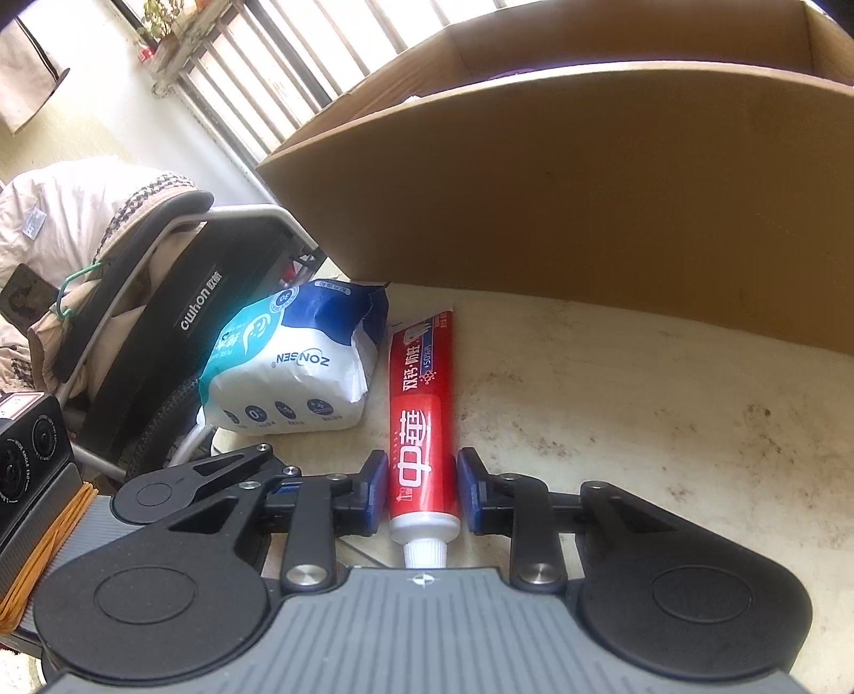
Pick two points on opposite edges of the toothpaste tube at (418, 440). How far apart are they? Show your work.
Real size ≈ 2.2 cm
Endpoints: (390, 441), (452, 439)
Size in the image = √((452 − 390)² + (441 − 439)²) = 62 px
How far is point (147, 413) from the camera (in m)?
0.397
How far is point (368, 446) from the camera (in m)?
0.196
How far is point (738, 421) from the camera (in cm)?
11.6
